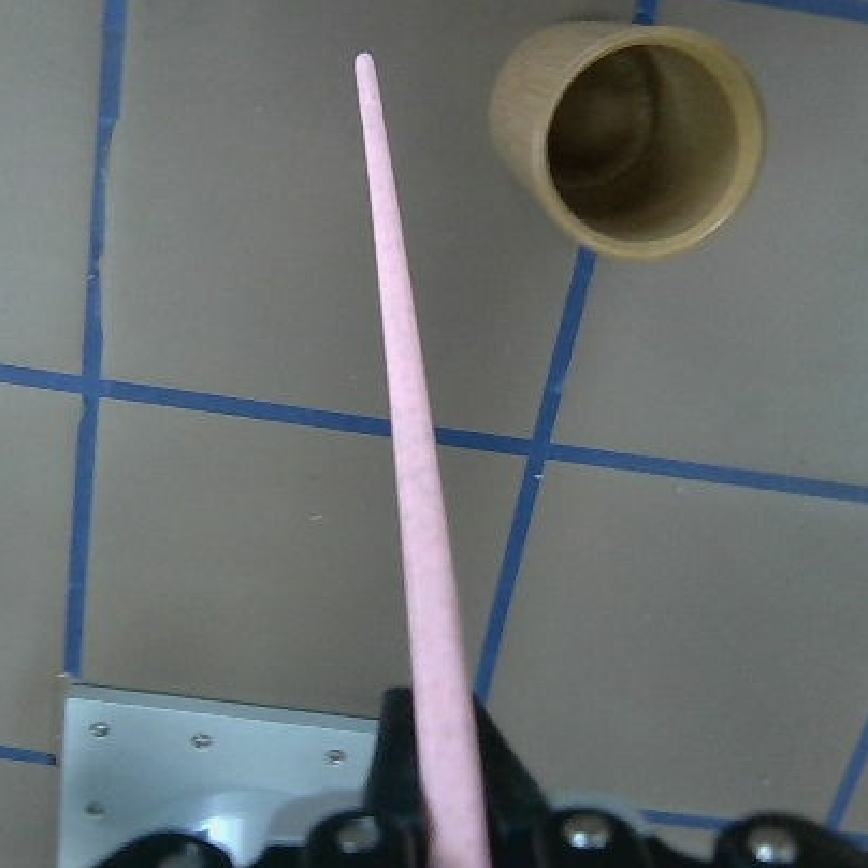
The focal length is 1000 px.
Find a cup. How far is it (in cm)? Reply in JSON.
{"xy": [626, 127], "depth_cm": 46.3}
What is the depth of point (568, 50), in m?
0.367
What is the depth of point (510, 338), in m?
0.512
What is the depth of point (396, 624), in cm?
57.4
